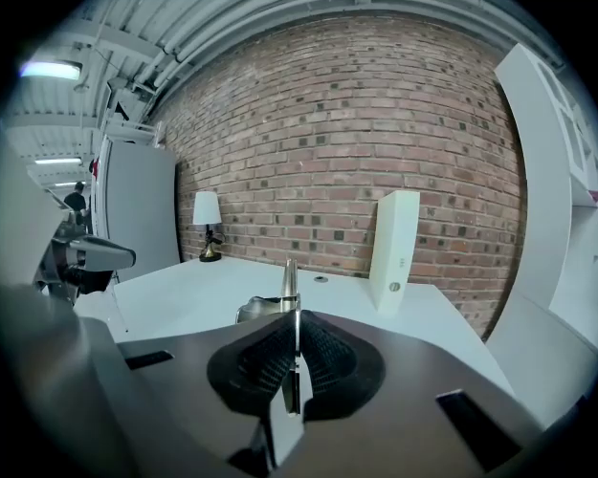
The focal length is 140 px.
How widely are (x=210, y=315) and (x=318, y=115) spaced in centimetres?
86.5

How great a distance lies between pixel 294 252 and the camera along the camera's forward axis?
67.9 cm

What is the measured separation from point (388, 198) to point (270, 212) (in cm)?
51.3

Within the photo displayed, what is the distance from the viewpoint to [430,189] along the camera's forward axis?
43.9 centimetres

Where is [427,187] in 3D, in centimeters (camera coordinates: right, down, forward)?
(50.8, -20.4, 44.3)

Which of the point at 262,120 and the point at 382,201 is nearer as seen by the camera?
the point at 382,201

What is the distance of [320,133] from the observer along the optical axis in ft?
1.800

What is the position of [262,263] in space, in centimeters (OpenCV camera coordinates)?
(-18.9, 12.7, 73.1)

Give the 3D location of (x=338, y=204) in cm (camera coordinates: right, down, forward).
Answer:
(16.2, -14.5, 57.6)

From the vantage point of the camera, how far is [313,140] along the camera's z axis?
1.846ft

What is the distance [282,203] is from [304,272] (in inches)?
13.21

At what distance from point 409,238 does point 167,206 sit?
1.355 meters

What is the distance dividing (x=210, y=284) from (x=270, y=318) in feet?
1.744

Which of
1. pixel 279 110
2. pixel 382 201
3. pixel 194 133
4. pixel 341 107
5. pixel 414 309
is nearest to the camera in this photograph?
pixel 414 309

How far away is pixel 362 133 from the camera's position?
0.491 metres

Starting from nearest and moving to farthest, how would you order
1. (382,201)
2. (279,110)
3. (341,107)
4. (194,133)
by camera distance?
(382,201) → (341,107) → (279,110) → (194,133)

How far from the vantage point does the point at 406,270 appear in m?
0.303

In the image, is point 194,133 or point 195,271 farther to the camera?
point 194,133

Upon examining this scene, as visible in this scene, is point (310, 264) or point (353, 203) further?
point (310, 264)

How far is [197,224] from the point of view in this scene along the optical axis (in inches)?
26.56

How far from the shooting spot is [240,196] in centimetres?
73.4

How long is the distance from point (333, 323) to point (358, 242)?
0.536 m

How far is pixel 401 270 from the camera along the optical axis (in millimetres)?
307
